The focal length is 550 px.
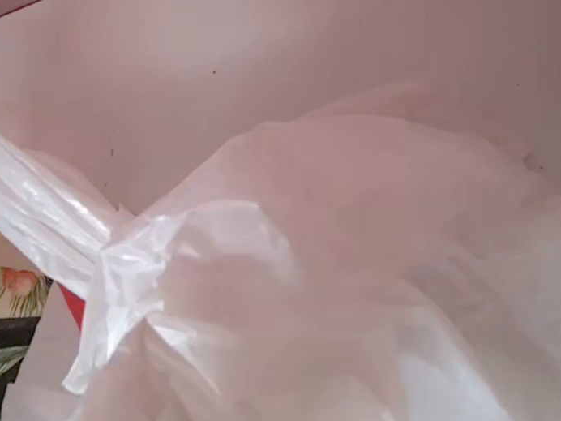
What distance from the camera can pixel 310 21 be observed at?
35.1 cm

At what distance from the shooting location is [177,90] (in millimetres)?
398

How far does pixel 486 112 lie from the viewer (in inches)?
11.34

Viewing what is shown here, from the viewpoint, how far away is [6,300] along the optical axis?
0.34 m

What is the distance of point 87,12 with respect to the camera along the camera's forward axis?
1.599ft

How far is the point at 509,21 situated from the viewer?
29.2 centimetres

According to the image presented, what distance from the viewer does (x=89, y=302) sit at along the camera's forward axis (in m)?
0.14
